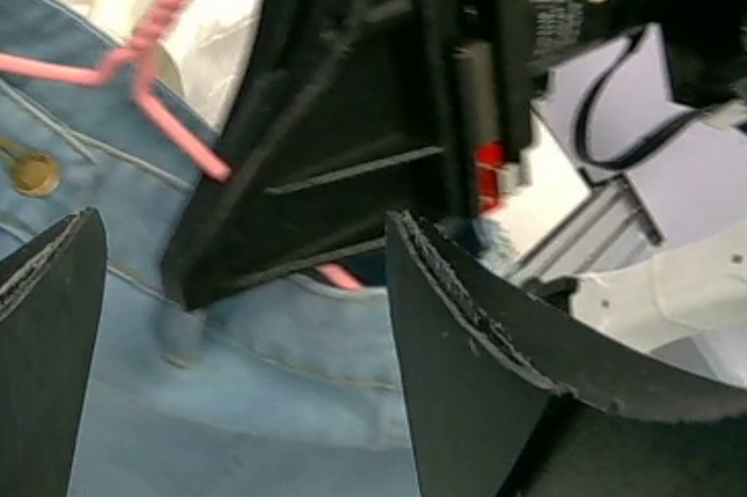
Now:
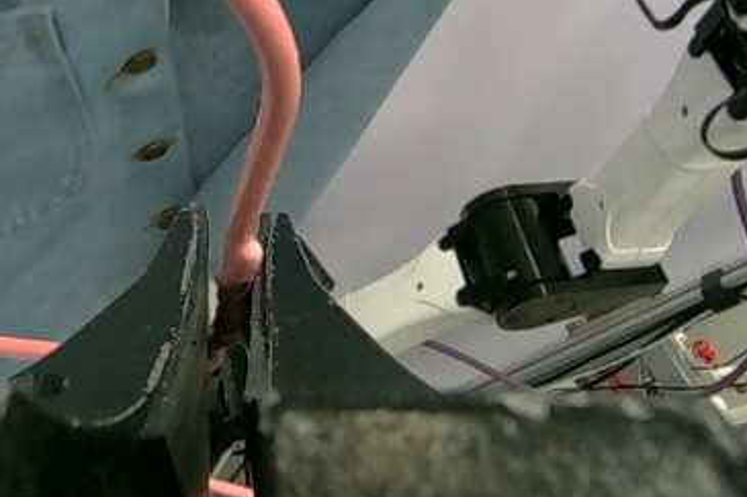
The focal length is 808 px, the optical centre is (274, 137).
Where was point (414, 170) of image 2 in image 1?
out of view
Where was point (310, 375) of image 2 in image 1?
on the gripper
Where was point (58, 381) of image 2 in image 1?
on the gripper
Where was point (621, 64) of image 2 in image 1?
out of view
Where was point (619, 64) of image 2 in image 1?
out of view
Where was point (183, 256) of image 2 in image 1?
on the gripper
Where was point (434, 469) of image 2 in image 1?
on the gripper
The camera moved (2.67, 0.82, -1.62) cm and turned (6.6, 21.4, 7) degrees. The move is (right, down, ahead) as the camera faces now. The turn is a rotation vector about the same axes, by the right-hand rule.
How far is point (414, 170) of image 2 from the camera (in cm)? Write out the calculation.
In image 1: out of view, so can't triangulate
Depth by eye ≈ 94.0 cm
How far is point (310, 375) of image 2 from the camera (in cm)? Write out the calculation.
In image 1: it moves with the camera, so can't triangulate
Depth by eye ≈ 7.6 cm
